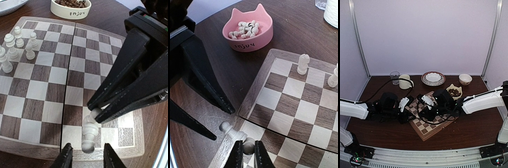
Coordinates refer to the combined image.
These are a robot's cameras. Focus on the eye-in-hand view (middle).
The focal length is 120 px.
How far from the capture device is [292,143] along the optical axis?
140 millimetres

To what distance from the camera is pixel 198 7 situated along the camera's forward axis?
0.39m

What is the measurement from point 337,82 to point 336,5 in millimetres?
212

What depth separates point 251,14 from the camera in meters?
0.29

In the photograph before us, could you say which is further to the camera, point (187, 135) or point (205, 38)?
point (205, 38)

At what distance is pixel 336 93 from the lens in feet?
0.52

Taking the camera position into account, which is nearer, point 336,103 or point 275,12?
point 336,103

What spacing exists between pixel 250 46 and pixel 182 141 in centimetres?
25.2

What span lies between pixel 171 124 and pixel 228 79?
176 millimetres

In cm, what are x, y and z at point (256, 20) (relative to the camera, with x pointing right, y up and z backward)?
(0.8, 17.9, -30.6)

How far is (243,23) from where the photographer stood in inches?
11.52

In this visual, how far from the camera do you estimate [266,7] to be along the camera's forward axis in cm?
36.1

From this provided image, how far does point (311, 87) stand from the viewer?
173mm

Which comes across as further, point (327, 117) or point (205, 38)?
point (205, 38)

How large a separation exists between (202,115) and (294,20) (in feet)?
1.10

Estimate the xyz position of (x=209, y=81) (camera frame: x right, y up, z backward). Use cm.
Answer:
(-3.8, 0.2, -9.5)

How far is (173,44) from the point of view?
0.253ft

